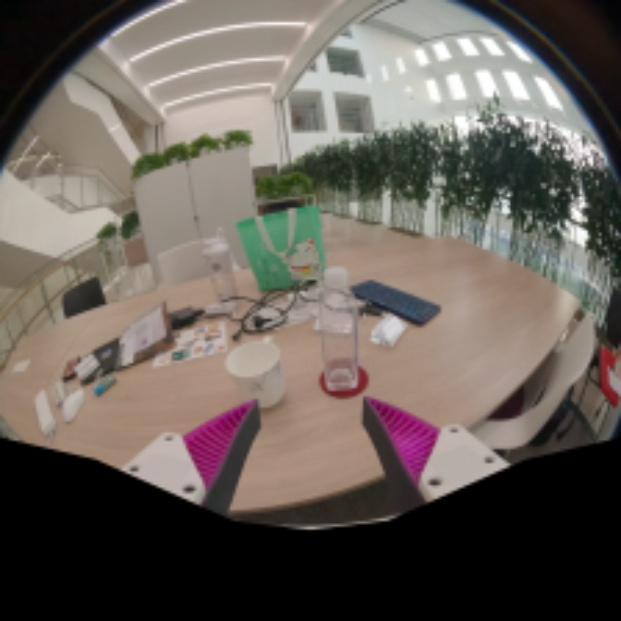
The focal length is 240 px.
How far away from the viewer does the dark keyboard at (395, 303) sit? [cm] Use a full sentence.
Seen from the camera, the dark keyboard at (395, 303) lies at a depth of 64.6cm.
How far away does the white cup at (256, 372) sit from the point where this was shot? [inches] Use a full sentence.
From the viewpoint of this photo, the white cup at (256, 372) is 14.5in away.
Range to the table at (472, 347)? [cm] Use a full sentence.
Measured from the camera, the table at (472, 347) is 45.4cm away.
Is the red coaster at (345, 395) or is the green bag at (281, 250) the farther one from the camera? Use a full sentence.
Comparing how far the red coaster at (345, 395) and the green bag at (281, 250) are from the camera, the farther is the green bag.
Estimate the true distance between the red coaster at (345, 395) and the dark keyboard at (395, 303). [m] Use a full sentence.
The Euclidean distance from the red coaster at (345, 395) to the dark keyboard at (395, 303) measures 0.342m.
